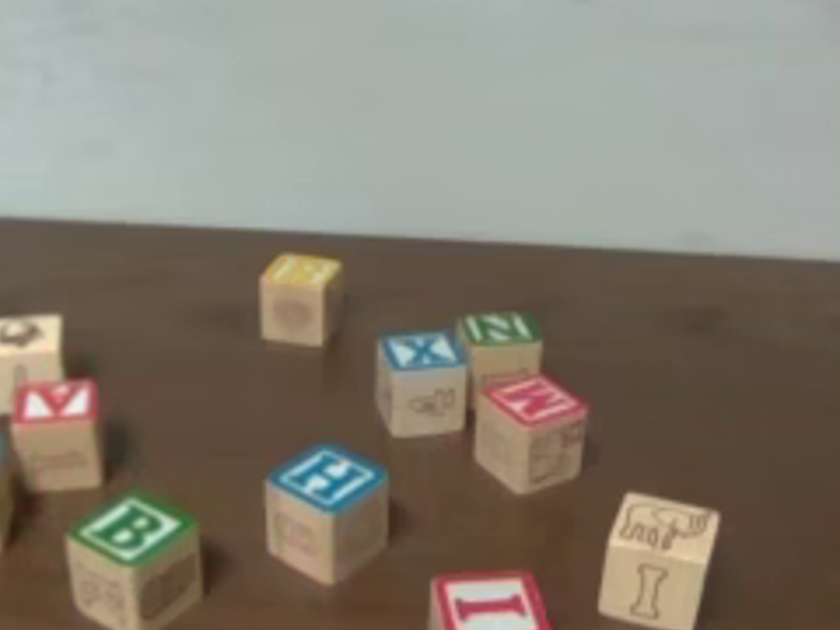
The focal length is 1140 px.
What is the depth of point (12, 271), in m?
0.576
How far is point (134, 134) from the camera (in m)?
0.606
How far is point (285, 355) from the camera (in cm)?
50.4
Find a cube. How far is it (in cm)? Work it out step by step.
Pixel: (327, 484)
Opposite edges: (327, 446), (327, 582)
Apparent span = 582 - 446 = 136 px
Physical span ~ 4.6 cm
Depth = focal length * physical span / apparent span = 1140 * 4.6 / 136 = 38.6 cm
